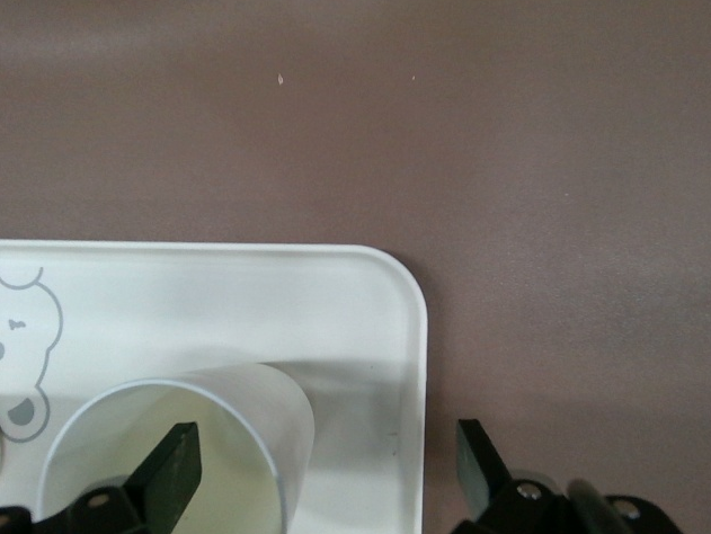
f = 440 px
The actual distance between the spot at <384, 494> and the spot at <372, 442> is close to 24 millimetres.
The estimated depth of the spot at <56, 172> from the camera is 229 millimetres.
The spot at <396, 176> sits 206 millimetres from the camera.
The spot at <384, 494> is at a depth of 197 millimetres.
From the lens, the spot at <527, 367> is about 195 millimetres away.
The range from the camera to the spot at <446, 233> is 202 millimetres.
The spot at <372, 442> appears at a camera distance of 199 millimetres.
